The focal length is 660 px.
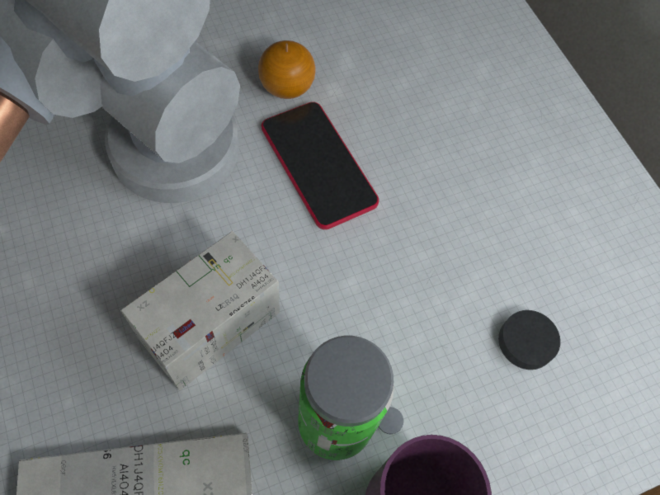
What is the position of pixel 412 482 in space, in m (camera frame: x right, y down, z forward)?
(0.071, 0.203, 0.569)

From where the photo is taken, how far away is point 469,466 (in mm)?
491

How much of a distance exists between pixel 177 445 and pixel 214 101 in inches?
12.01

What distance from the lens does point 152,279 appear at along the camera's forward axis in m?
0.643

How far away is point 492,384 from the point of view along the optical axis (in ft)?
2.020

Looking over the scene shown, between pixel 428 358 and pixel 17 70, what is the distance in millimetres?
434

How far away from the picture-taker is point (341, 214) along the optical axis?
0.678 metres

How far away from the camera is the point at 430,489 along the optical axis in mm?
567

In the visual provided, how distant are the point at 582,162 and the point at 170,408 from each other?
51.0 cm

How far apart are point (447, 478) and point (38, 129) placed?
21.68 inches

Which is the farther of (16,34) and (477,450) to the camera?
(477,450)

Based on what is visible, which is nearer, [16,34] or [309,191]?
[16,34]

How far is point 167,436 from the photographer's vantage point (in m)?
0.578

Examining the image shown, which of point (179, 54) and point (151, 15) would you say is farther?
point (179, 54)

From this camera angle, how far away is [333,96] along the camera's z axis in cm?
75.6

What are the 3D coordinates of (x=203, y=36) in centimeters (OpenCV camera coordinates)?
(-15.1, -25.2, 78.5)

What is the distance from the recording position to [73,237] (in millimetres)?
659
